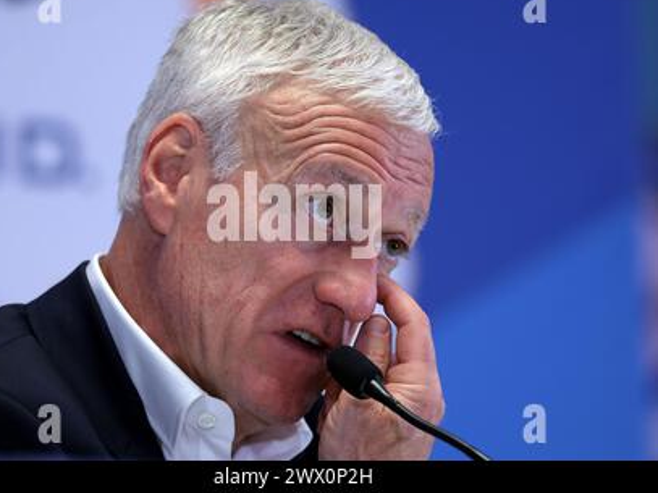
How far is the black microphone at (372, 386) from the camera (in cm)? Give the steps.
Opposite edges: (335, 348), (473, 460)
Actual size parallel to the image plane ≈ 10.1 cm
Size in pixels = sqrt((473 - 335)^2 + (460 - 348)^2) = 178 px
Focal length ≈ 5060 px
Depth = focal length * actual size / size in pixels = 5060 * 10.1 / 178 = 287.1 cm
